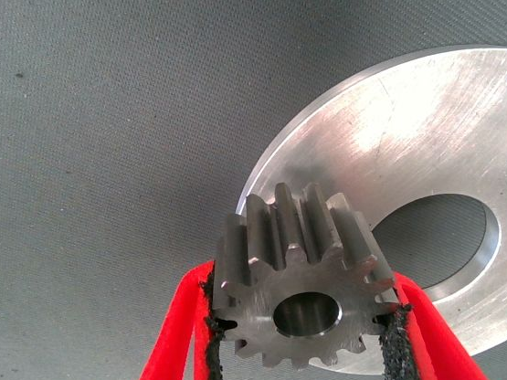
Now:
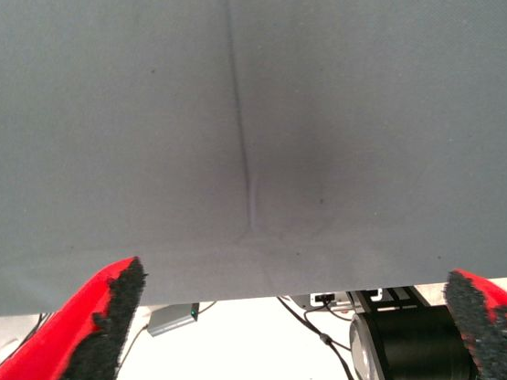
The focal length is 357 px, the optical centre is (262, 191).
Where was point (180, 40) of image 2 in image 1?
out of view
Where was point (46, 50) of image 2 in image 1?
out of view
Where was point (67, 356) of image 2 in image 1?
on the gripper
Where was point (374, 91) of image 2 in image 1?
out of view
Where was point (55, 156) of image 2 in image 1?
out of view
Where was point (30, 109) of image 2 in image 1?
out of view
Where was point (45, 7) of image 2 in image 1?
out of view
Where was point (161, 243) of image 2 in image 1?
out of view
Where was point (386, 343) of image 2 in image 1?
out of view
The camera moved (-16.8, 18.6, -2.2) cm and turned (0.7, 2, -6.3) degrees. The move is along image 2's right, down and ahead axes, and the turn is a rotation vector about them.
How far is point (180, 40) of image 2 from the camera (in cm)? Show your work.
Match in image 1: out of view, so can't triangulate
Estimated depth ≈ 18.3 cm
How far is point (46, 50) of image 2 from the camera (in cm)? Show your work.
Match in image 1: out of view, so can't triangulate
Estimated depth ≈ 18.2 cm
